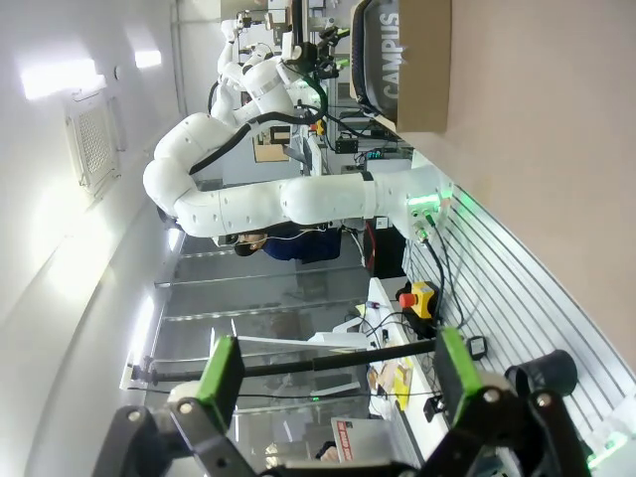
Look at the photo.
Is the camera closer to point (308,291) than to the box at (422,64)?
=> No.
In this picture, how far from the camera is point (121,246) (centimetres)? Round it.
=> Around 292 centimetres.
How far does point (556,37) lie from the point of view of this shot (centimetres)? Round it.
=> Around 26 centimetres.
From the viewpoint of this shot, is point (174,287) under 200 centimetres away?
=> No.
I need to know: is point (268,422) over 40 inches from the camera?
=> Yes.
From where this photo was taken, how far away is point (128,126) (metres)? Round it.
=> Around 3.05 metres.
